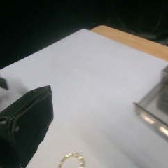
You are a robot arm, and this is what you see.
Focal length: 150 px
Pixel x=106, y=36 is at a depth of 60.7 cm.
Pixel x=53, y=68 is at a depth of 48.8 cm.
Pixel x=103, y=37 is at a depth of 56.8 cm.
